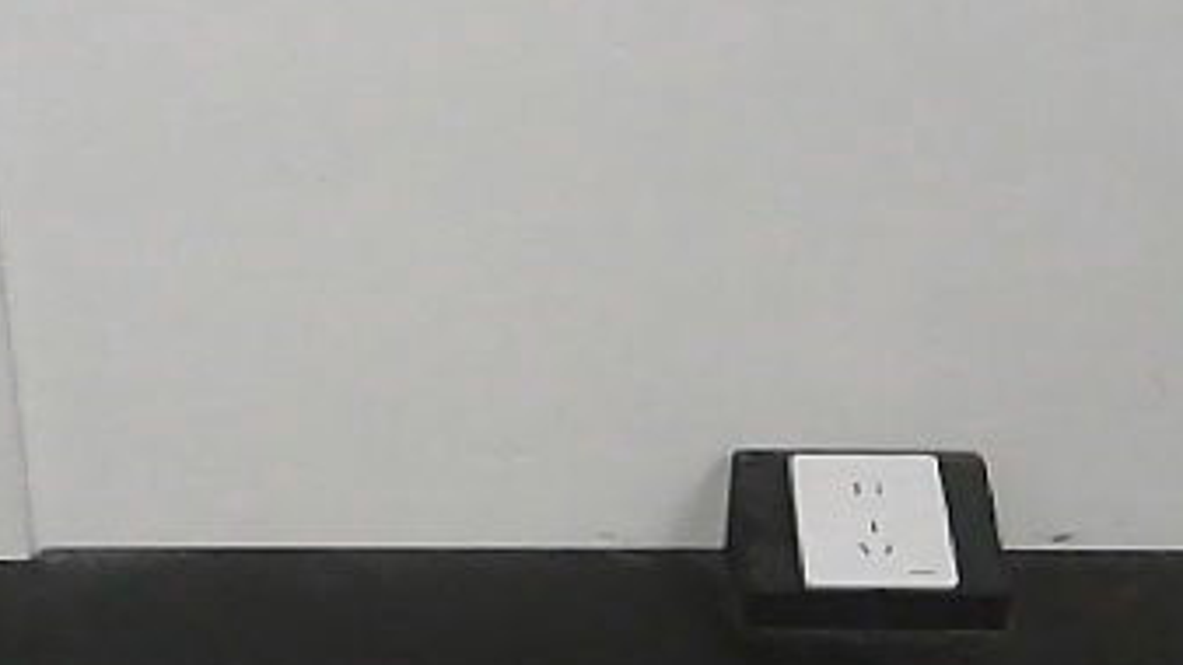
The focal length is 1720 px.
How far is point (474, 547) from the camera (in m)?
1.049
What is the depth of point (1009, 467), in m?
1.027
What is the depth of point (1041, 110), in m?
0.942
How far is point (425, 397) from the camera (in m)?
1.012
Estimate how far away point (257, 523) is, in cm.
104.9
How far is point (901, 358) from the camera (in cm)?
99.4
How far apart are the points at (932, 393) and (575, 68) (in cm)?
28.4
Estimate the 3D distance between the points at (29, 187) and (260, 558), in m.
0.260
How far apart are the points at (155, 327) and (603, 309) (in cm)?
25.9
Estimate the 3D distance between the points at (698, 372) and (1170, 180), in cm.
28.3
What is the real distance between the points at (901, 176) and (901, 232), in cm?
3.5
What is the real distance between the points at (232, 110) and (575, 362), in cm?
24.3
